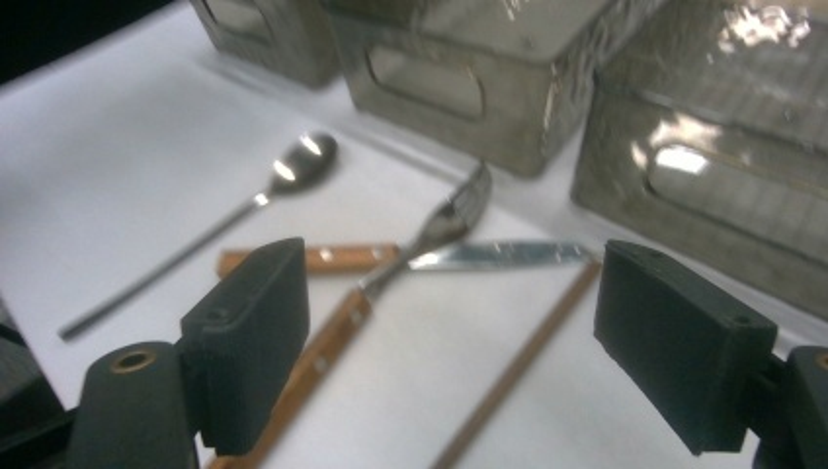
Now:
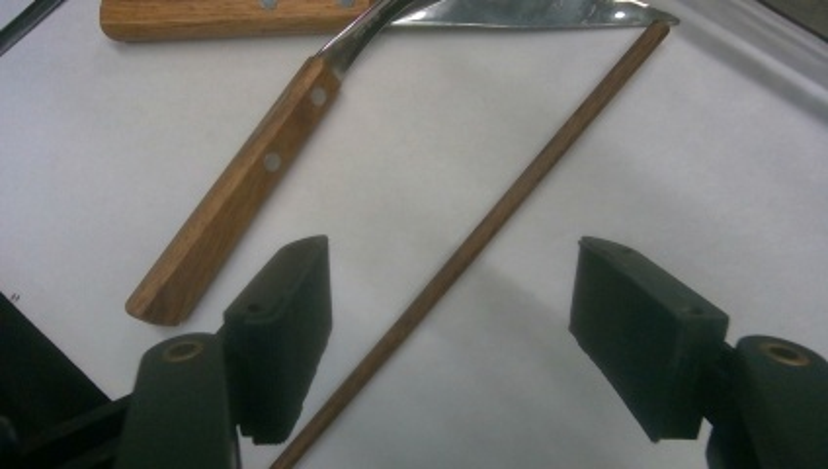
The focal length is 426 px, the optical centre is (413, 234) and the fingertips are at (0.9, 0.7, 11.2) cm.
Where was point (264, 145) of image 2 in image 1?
[315, 352]
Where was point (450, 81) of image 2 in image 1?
[450, 305]
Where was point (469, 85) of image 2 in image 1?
[464, 308]
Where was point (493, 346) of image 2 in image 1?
out of view
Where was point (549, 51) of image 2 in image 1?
[519, 283]
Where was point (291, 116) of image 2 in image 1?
[336, 330]
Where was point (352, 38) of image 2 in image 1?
[381, 275]
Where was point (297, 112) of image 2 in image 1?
[340, 327]
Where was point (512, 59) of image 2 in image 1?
[494, 289]
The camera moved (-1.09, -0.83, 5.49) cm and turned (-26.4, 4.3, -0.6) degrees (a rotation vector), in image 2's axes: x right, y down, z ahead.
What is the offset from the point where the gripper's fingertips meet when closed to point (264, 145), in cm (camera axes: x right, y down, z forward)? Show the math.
In image 1: (315, 352)
Lens distortion: small
With the camera's turn undone = (315, 352) rotated by (26.4, -4.3, 0.6) degrees = (282, 151)
Parallax in x = 282 - 264 = 18 px
Pixels from centre = 282 - 413 = -131 px
Depth = (focal length × move right - pixels from centre × move ahead) / parallax = (426 × (-1.09) - (-131) × 5.49) / 18 = (-464.34 - (-719.19)) / 18 = 254.85 / 18 = 14.2 cm
Right of the camera = (x - centre x) × depth / focal length = (264 - 413) × 14.2 / 426 = -5.0 cm
Down from the camera = (y - centre y) × depth / focal length = (145 - 234) × 14.2 / 426 = -3.0 cm
Offset = (right, down, depth) - fingertips = (-5.0, -3.0, 14.2) - (0.9, 0.7, 11.2) = (-5.9, -3.7, 3.0) cm
Between the fingers? no
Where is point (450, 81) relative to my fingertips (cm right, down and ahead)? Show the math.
In image 1: (450, 305)
Lens distortion: small
With the camera's turn undone = (450, 305) rotated by (26.4, -4.3, 0.6) degrees = (418, 105)
Parallax in x = 418 - 450 = -32 px
Pixels from centre = 418 - 413 = 5 px
Depth = (focal length × move right - pixels from centre × move ahead) / parallax = (426 × (-1.09) - 5 × 5.49) / (-32) = (-464.34 - 27.45) / (-32) = -491.79 / (-32) = 15.4 cm
Right of the camera = (x - centre x) × depth / focal length = (450 - 413) × 15.4 / 426 = 1.3 cm
Down from the camera = (y - centre y) × depth / focal length = (81 - 234) × 15.4 / 426 = -5.5 cm
Offset = (right, down, depth) - fingertips = (1.3, -5.5, 15.4) - (0.9, 0.7, 11.2) = (0.4, -6.2, 4.2) cm
Between the fingers? no
